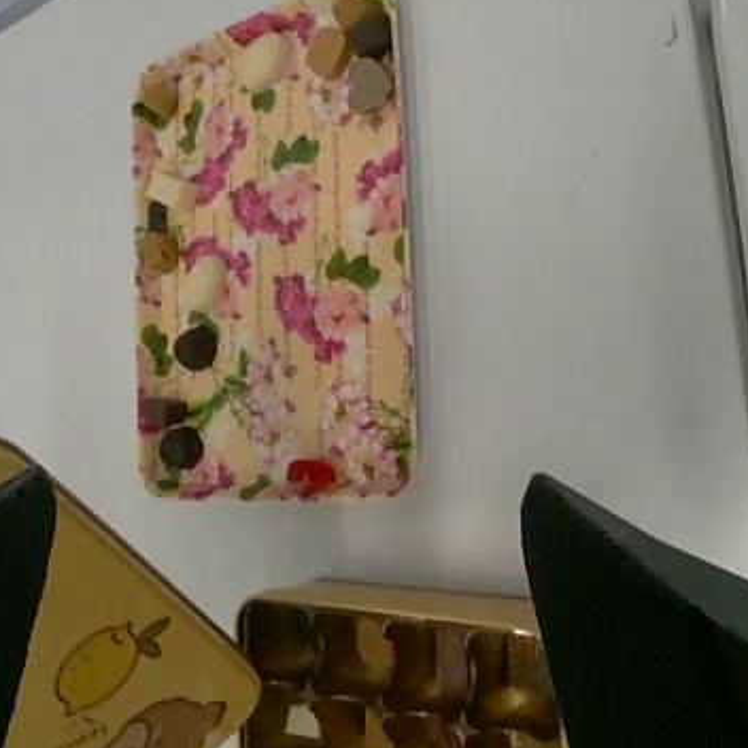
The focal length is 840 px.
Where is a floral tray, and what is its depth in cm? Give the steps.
Location: (279, 247)
Endpoints: (271, 6), (278, 499)
Apparent size = sqrt((278 - 271)^2 + (499 - 6)^2) = 493 px
Real size: about 30.0 cm
Depth = focal length * real size / apparent size = 840 * 30.0 / 493 = 51.1 cm
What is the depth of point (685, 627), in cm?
8.6
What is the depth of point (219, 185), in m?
0.534
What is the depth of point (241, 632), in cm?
44.1
